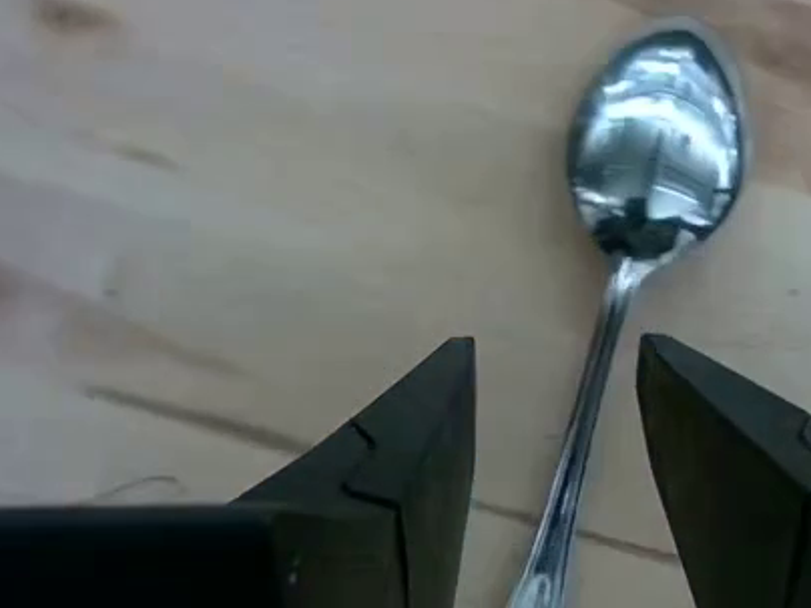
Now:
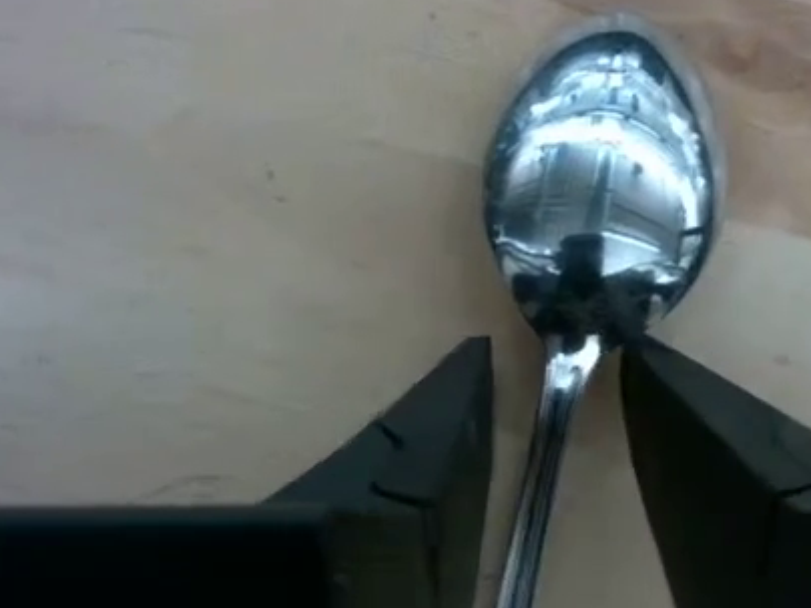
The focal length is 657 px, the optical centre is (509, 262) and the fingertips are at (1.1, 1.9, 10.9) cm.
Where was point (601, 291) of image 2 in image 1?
[651, 227]
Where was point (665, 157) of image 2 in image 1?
[707, 131]
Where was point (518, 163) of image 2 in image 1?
[594, 132]
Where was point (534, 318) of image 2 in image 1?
[603, 241]
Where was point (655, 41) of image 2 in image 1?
[706, 39]
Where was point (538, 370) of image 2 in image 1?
[604, 275]
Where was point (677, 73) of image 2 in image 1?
[722, 65]
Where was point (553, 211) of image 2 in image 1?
[617, 169]
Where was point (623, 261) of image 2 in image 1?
[669, 208]
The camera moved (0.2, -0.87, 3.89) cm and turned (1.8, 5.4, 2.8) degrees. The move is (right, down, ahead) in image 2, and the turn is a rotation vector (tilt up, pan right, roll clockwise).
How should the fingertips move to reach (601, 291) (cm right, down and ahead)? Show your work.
Same point in image 1: (651, 227)
Lens distortion: small
Corrected for the turn = (651, 227) rotated by (-1.8, -5.4, -2.8) degrees = (586, 243)
Parallax in y = 243 - 291 = -48 px
Pixels from centre = 243 - 262 = -19 px
Depth = (focal length * move down - pixels from centre * move ahead) / parallax = (657 * (-0.87) - (-19) * 3.89) / (-48) = (-571.59 - (-73.91)) / (-48) = -497.68 / (-48) = 10.4 cm
Right of the camera = (x - centre x) * depth / focal length = (601 - 509) * 10.4 / 657 = 1.5 cm
Down from the camera = (y - centre y) * depth / focal length = (291 - 262) * 10.4 / 657 = 0.5 cm
Offset = (right, down, depth) - fingertips = (1.5, 0.5, 10.4) - (1.1, 1.9, 10.9) = (0.4, -1.4, -0.5) cm
Between the fingers? maybe
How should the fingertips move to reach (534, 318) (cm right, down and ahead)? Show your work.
Same point in image 1: (603, 241)
Lens distortion: small
Corrected for the turn = (603, 241) rotated by (-1.8, -5.4, -2.8) degrees = (540, 259)
Parallax in y = 259 - 318 = -59 px
Pixels from centre = 259 - 262 = -3 px
Depth = (focal length * move down - pixels from centre * move ahead) / parallax = (657 * (-0.87) - (-3) * 3.89) / (-59) = (-571.59 - (-11.67)) / (-59) = -559.92 / (-59) = 9.5 cm
Right of the camera = (x - centre x) * depth / focal length = (534 - 509) * 9.5 / 657 = 0.4 cm
Down from the camera = (y - centre y) * depth / focal length = (318 - 262) * 9.5 / 657 = 0.8 cm
Offset = (right, down, depth) - fingertips = (0.4, 0.8, 9.5) - (1.1, 1.9, 10.9) = (-0.7, -1.1, -1.4) cm
Between the fingers? maybe
